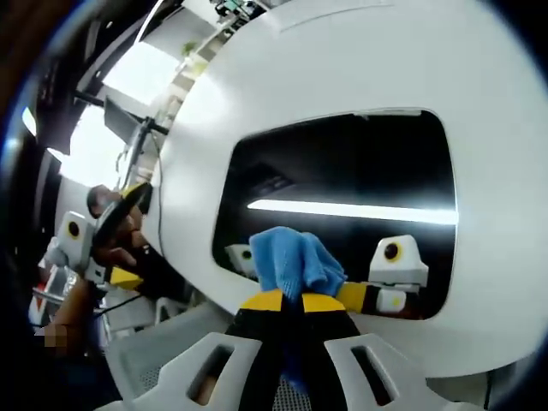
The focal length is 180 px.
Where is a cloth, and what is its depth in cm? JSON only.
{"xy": [294, 263], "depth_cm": 10.8}
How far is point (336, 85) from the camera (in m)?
0.16
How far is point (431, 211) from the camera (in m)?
0.09
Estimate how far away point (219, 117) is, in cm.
28.8
